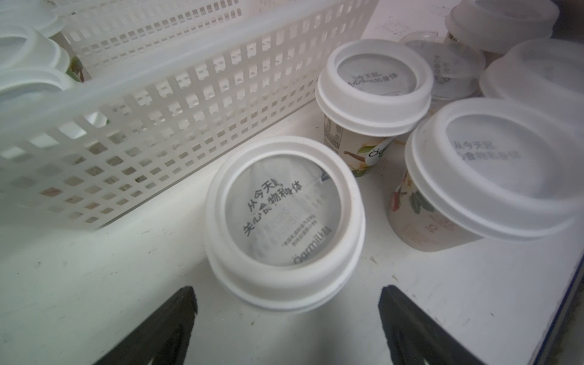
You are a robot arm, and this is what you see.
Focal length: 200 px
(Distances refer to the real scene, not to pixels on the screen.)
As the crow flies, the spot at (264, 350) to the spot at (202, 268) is 63 mm.
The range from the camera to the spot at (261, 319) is 127 mm.
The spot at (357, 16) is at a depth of 168 mm.
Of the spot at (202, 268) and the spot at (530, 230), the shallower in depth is the spot at (530, 230).
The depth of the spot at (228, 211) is 89 mm.
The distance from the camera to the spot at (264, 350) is 119 mm.
